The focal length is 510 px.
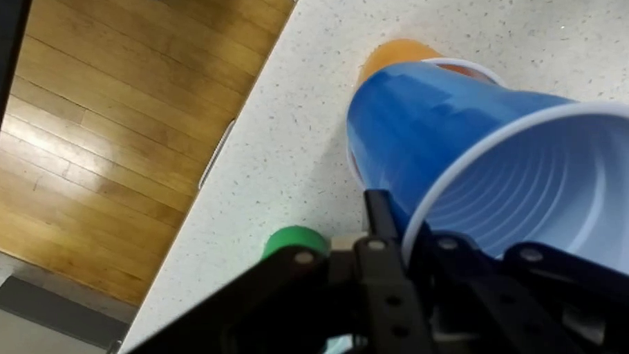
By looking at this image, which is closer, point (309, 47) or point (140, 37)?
point (309, 47)

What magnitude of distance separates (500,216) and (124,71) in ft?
3.776

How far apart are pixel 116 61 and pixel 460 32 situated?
3.343 feet

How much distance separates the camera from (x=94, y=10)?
1132 millimetres

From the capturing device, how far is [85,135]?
4.173ft

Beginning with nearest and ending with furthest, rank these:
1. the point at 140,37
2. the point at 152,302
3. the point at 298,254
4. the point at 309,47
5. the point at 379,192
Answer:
the point at 298,254
the point at 379,192
the point at 309,47
the point at 152,302
the point at 140,37

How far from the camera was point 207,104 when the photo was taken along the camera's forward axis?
4.060ft

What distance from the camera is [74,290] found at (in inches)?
59.06

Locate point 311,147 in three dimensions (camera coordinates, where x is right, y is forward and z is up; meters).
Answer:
(-0.003, 0.401, 0.023)

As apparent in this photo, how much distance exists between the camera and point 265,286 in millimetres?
110

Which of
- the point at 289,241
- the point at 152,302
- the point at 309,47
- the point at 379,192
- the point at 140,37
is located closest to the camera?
the point at 379,192

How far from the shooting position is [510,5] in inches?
13.94

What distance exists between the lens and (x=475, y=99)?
155 millimetres

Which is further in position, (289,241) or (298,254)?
(289,241)

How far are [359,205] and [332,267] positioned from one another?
0.980 feet

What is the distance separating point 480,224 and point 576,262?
0.316 feet

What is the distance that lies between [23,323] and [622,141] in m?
1.578

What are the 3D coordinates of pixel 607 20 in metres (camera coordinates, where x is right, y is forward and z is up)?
(0.202, 0.359, 0.108)

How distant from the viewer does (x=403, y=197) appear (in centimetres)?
15.0

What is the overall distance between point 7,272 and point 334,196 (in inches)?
55.19

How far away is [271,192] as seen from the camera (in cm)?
41.9

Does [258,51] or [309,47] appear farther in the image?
[258,51]

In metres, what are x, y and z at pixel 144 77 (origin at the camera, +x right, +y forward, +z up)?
(-0.409, 1.204, 0.241)
